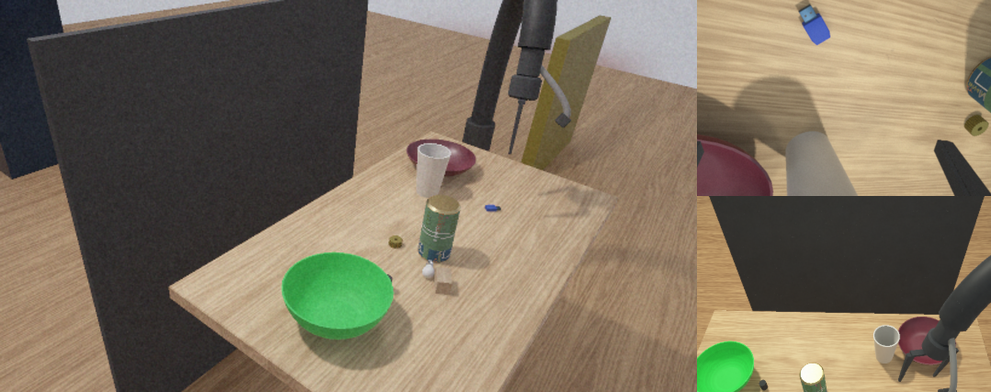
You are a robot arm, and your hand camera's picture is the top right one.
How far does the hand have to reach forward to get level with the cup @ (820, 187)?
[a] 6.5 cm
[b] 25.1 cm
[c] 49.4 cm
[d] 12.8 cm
a
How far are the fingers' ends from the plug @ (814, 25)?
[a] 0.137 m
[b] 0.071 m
a
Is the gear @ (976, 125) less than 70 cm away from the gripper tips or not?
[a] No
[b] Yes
b
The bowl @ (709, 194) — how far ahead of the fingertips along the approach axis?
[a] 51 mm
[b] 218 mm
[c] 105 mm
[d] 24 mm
c
